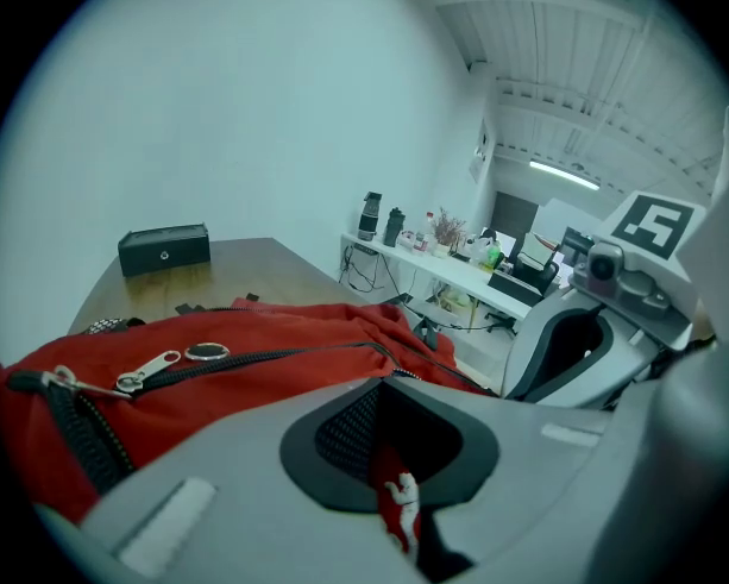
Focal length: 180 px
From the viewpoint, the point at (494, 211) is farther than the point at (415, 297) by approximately 190 centimetres.
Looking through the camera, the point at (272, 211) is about 65 centimetres away.
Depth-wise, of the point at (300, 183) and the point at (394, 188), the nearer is the point at (300, 183).
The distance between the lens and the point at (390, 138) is 86 centimetres.
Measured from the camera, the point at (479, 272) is 92 centimetres away.
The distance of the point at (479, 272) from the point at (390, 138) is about 95 centimetres.
